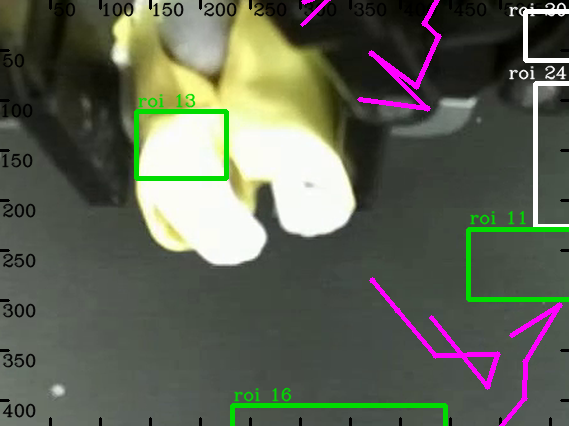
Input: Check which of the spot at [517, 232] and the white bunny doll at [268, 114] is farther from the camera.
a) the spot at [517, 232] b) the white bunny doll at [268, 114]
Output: a
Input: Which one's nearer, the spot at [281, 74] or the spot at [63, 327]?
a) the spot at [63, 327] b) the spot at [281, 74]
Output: b
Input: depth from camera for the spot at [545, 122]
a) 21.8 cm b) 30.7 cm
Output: a
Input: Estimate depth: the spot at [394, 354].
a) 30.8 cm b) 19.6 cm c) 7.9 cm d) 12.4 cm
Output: b
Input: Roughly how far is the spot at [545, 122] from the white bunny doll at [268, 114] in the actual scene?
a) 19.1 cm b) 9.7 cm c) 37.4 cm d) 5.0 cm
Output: b
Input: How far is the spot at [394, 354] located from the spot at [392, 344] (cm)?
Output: 0.2 cm
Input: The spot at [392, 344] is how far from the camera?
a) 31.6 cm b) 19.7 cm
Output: b
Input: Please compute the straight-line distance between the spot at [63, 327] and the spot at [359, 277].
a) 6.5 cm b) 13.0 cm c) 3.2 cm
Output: a
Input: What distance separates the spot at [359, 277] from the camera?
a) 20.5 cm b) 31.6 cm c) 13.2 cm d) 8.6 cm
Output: a
